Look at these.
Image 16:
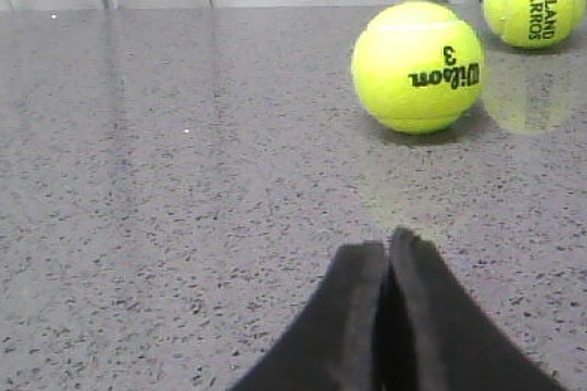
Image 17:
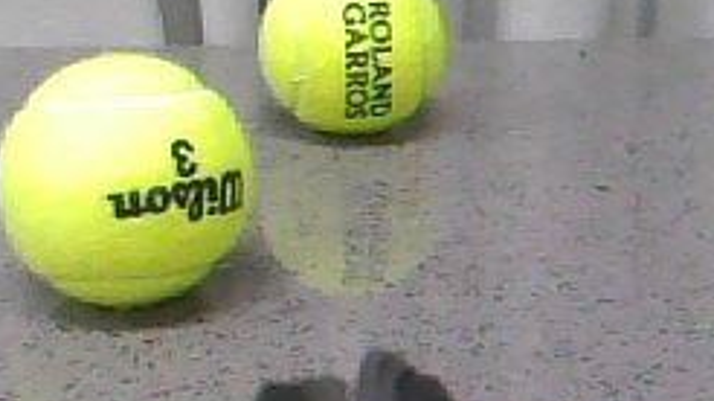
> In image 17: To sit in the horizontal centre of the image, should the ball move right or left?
right
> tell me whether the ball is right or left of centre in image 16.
right
